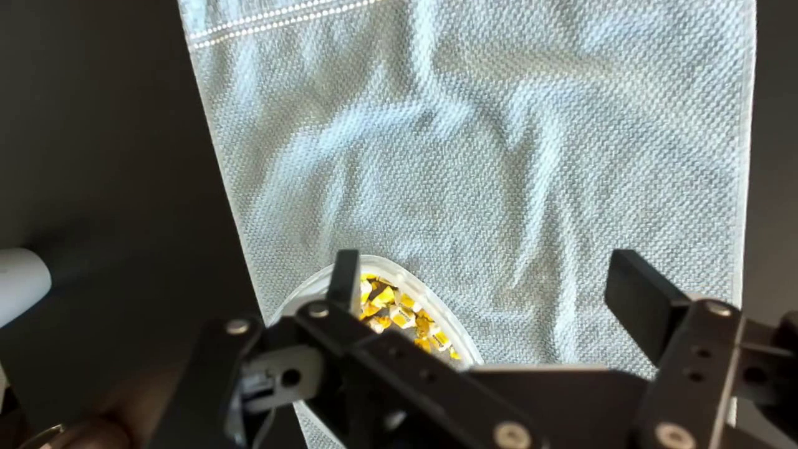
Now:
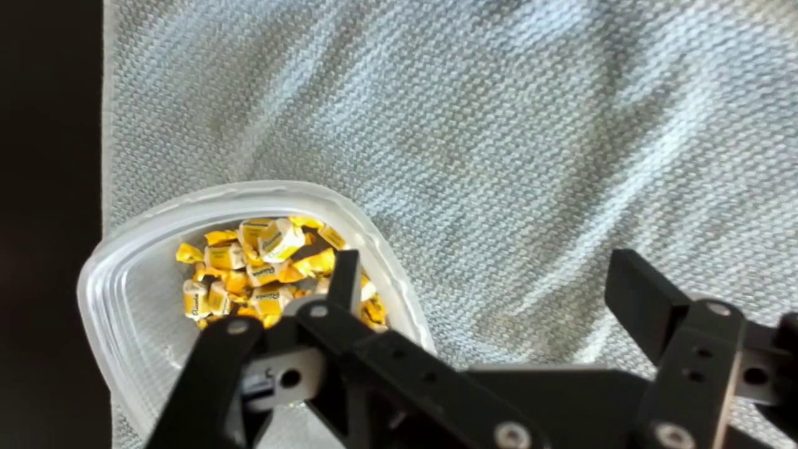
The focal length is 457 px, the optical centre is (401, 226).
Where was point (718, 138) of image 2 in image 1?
[577, 141]
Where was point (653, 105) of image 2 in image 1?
[528, 140]
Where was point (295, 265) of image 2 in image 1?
[373, 303]
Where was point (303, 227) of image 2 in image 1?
[368, 279]
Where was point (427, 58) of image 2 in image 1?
[398, 162]
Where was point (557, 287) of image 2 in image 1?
[530, 261]
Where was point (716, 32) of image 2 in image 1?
[540, 91]
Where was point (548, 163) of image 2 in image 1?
[489, 191]
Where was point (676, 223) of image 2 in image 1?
[580, 197]
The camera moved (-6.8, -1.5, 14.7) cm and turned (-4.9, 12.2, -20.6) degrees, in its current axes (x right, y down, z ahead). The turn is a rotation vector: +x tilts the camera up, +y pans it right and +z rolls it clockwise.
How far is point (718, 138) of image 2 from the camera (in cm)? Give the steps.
In image 1: (577, 141)
Lens distortion: small
With the camera's turn undone = (577, 141) rotated by (4.9, -12.2, 20.6) degrees = (500, 155)
Disparity in x = 500 - 718 = -218 px
Pixels from centre = 500 - 401 = 99 px
Depth = (focal length × move right - pixels from centre × move ahead) / disparity = (457 × (-6.8) - 99 × 14.7) / (-218) = (-3107.6 - 1455.3) / (-218) = -4562.9 / (-218) = 20.9 cm
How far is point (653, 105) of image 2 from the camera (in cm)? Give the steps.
In image 1: (528, 140)
Lens distortion: small
With the camera's turn undone = (528, 140) rotated by (4.9, -12.2, 20.6) degrees = (459, 136)
Disparity in x = 459 - 653 = -194 px
Pixels from centre = 459 - 401 = 58 px
Depth = (focal length × move right - pixels from centre × move ahead) / disparity = (457 × (-6.8) - 58 × 14.7) / (-194) = (-3107.6 - 852.6) / (-194) = -3960.2 / (-194) = 20.4 cm
